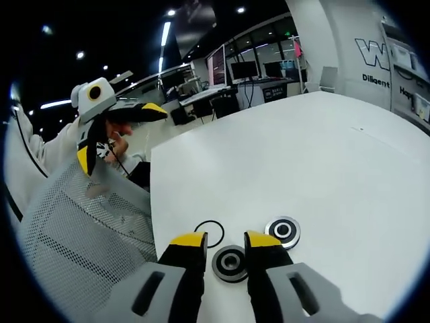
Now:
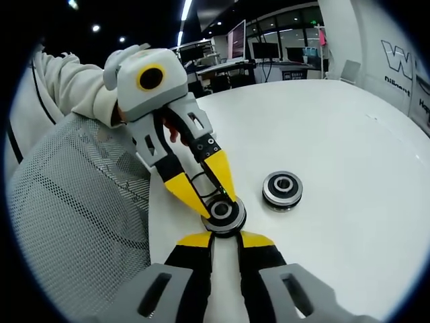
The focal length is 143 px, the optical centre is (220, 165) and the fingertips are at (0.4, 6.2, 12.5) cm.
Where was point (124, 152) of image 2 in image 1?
[120, 200]
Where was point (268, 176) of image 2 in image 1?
[268, 224]
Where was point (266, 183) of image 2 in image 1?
[267, 230]
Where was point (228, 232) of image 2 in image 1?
[238, 279]
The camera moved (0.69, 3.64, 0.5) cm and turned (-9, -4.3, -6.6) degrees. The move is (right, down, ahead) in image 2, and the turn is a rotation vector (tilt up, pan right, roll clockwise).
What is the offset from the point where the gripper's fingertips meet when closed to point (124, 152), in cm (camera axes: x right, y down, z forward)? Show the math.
In image 1: (120, 200)
Lens distortion: too large to triangulate
Depth ≈ 24.5 cm
Right of the camera ≈ -19.8 cm
Down from the camera ≈ -2.7 cm
From the fingertips = (right, down, depth) − fingertips = (-19.8, -2.7, 24.5) − (0.4, 6.2, 12.5) = (-20.2, -8.9, 12.0) cm
Between the fingers? no
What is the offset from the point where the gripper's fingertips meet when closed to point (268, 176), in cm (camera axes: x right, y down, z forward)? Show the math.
In image 1: (268, 224)
Lens distortion: too large to triangulate
Depth ≈ 14.3 cm
Right of the camera ≈ 5.0 cm
Down from the camera ≈ 1.1 cm
From the fingertips = (right, down, depth) − fingertips = (5.0, 1.1, 14.3) − (0.4, 6.2, 12.5) = (4.6, -5.1, 1.8) cm
Between the fingers? no
